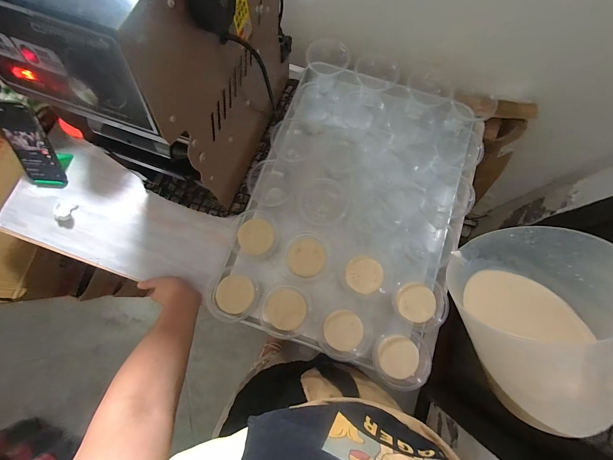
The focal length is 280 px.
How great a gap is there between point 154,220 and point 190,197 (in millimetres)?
92

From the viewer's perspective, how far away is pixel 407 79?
22.44 inches

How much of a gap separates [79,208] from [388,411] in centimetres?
70.4

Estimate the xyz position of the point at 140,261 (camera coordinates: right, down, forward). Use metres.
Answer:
(-0.349, 0.067, 0.579)

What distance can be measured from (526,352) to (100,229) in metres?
0.79

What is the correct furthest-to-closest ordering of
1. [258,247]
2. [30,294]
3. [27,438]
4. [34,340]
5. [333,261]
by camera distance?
[34,340] → [27,438] → [30,294] → [333,261] → [258,247]

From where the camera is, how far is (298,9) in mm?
693

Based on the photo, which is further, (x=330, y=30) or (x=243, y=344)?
(x=243, y=344)

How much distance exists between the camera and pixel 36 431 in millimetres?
1038

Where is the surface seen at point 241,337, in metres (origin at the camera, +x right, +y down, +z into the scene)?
(-0.291, 0.481, 1.225)

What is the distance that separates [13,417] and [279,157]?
1.58 m

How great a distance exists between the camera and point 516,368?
0.38m

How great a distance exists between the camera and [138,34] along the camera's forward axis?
0.23m

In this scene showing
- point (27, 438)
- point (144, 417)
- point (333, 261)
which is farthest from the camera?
point (27, 438)

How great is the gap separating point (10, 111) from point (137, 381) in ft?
1.87

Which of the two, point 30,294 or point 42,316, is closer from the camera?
point 30,294

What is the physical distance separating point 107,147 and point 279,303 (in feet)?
1.26

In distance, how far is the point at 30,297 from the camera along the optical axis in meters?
0.71

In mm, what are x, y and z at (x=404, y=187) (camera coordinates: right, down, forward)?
(213, -91, 598)

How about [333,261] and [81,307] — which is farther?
[81,307]

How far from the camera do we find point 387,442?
0.29 meters

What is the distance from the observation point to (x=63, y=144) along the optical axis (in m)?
0.59

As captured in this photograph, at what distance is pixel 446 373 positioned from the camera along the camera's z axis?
3.692 feet
